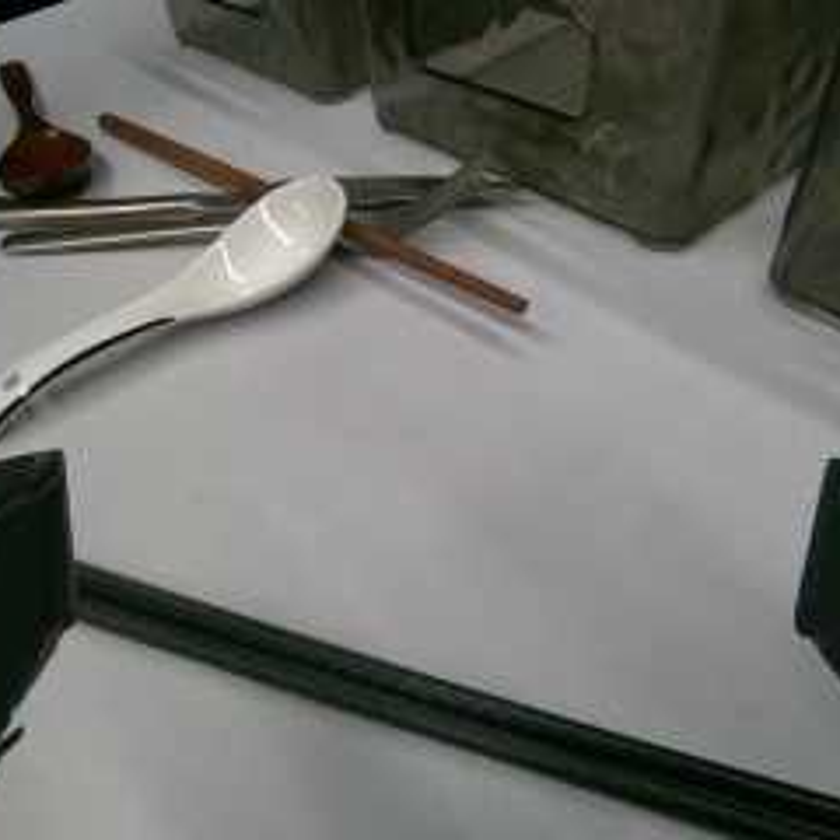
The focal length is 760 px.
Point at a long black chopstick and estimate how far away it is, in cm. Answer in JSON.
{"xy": [687, 789], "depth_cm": 12.8}
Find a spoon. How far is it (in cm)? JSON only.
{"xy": [271, 246], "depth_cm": 23.8}
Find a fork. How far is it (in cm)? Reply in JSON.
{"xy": [400, 218], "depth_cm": 25.2}
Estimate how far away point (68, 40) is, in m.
0.464
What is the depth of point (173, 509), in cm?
19.2
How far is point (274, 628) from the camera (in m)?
0.162
